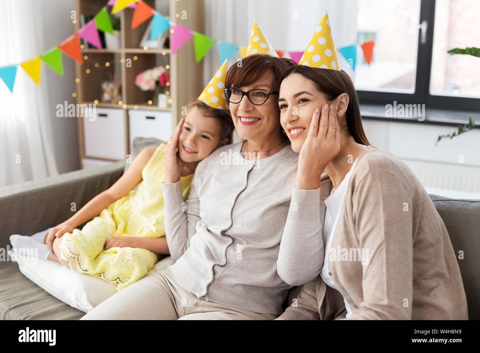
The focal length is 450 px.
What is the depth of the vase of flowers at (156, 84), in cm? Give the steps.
Opposite edges: (160, 65), (160, 107)
Actual span ≈ 31.7 cm
Span in pixels = 107 − 65 = 42 px
Distance from the camera = focal length × actual span / span in pixels = 450 × 31.7 / 42 = 339.6 cm
